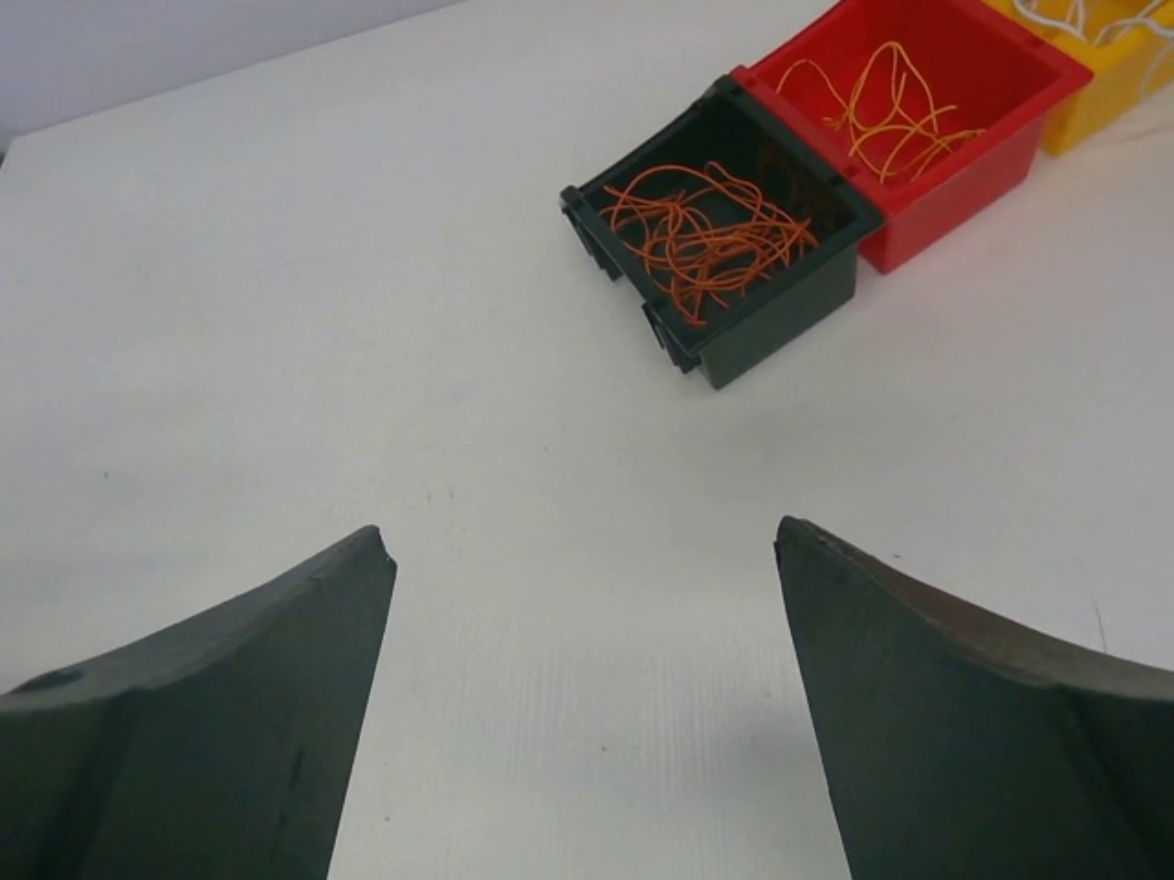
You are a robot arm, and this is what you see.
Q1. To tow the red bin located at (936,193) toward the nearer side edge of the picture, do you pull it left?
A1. no

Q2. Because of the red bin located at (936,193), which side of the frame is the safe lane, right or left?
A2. left

